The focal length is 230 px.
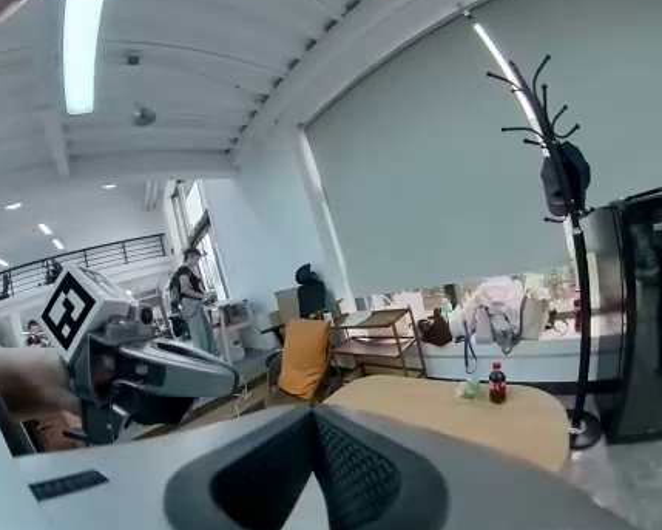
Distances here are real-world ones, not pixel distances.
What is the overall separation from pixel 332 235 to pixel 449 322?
131.2 centimetres

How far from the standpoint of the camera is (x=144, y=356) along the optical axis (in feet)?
0.499

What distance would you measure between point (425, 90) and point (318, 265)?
1683 mm

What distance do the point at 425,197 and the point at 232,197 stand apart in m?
2.612

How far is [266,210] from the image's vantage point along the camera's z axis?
2644mm

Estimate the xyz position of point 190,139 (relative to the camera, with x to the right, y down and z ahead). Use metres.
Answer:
(-1.568, -1.472, 2.280)

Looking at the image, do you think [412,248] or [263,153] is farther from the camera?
[263,153]

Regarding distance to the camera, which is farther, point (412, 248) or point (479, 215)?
point (412, 248)

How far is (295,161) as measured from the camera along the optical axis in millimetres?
2196

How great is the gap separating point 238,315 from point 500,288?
2.888m

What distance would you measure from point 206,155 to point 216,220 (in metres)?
1.248

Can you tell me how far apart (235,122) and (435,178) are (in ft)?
7.174

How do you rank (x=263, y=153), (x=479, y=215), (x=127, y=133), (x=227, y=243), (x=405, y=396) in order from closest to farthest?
(x=405, y=396) → (x=479, y=215) → (x=127, y=133) → (x=263, y=153) → (x=227, y=243)

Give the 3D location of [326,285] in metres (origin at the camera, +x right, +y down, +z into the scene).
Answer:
(-0.042, 0.185, 2.162)

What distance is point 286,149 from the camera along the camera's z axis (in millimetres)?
2255

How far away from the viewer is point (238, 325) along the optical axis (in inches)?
108.45

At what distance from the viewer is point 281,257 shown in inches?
101.97

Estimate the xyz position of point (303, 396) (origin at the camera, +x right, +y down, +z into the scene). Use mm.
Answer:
(-160, 775, 1239)

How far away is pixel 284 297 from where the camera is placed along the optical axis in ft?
8.479

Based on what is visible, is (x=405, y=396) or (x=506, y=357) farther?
(x=506, y=357)

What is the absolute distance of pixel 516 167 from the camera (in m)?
1.195

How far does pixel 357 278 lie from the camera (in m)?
2.216

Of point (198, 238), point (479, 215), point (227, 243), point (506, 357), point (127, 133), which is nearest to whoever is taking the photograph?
point (506, 357)
